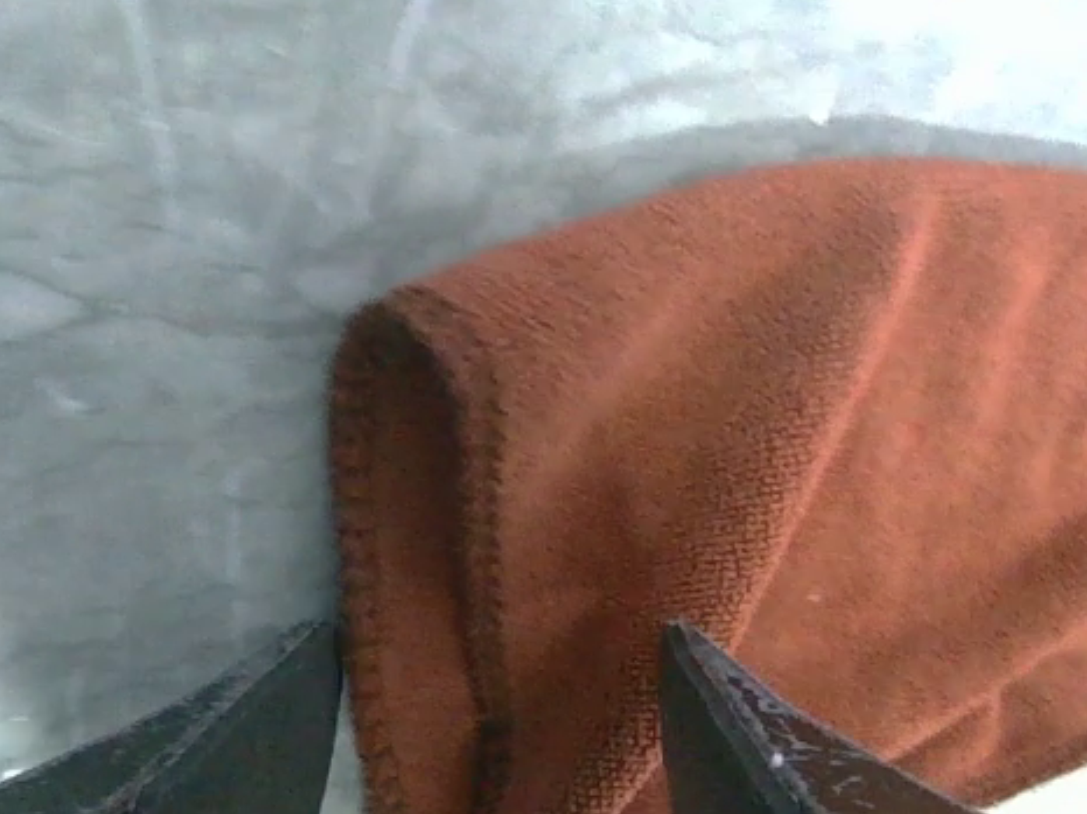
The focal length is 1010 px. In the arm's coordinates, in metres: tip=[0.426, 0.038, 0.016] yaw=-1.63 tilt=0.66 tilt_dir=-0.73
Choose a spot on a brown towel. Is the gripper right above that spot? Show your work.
Brown towel: pixel (1048, 444)
Where the gripper would land: (481, 627)
Gap right in the picture ≈ 0.127 m
Gap up in the picture ≈ 0.012 m
Picture right, in the arm's axes = (cos(yaw), sin(yaw)) = (cos(-1.63), sin(-1.63)) = (-0.059, -0.998)
Picture up, in the arm's axes = (-sin(yaw), cos(yaw)) = (0.998, -0.059)
Move = gap right × picture right + gap up × picture up = 0.127 × (-0.059, -0.998) + 0.012 × (0.998, -0.059) = (0.004, -0.127) m
Target = tip + move = (0.426, 0.038) + (0.004, -0.127) = (0.430, -0.089) m
Length of the move = √(0.004² + (-0.127)²) = 0.127 m
Lined up (within 0.02 m)? 0.127 ≥ 0.02, so no
